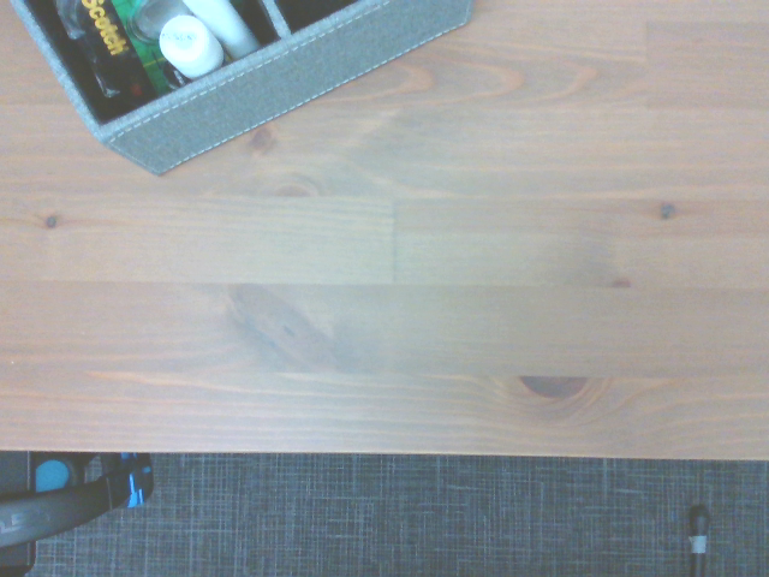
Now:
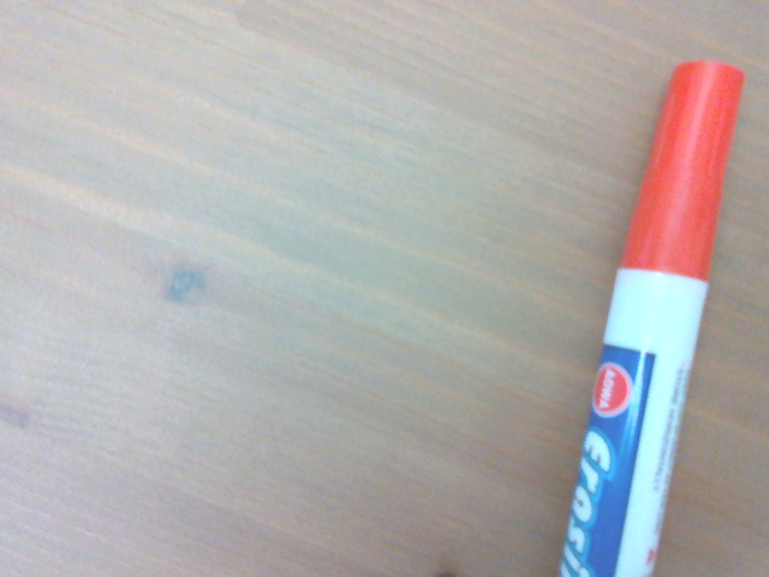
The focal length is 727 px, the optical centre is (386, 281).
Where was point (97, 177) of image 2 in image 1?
[622, 181]
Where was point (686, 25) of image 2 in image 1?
out of view
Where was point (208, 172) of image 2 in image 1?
[663, 161]
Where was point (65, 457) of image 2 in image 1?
[653, 293]
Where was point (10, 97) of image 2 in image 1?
[576, 164]
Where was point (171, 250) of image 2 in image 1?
[661, 197]
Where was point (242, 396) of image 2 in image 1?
[712, 243]
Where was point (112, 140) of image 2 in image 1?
[621, 164]
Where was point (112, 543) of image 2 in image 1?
[686, 320]
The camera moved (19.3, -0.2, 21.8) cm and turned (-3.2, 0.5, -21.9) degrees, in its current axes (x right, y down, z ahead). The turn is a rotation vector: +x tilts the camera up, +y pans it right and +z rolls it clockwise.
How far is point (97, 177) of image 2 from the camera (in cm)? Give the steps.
Match in image 1: (622, 181)
Lens distortion: small
Corrected for the turn = (622, 181) rotated by (3.2, -0.5, 21.9) degrees = (644, 235)
Disparity in x = 644 − 97 = 547 px
Pixels from centre = 644 − 386 = 258 px
Depth = (focal length × move right − pixels from centre × move ahead) / disparity = (727 × 19.3 − 258 × 21.8) / 547 = (14031.1 − 5624.4) / 547 = 8406.7 / 547 = 15.4 cm
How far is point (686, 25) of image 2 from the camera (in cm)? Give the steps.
Match in image 1: out of view, so can't triangulate
Estimated depth ≈ 15.3 cm
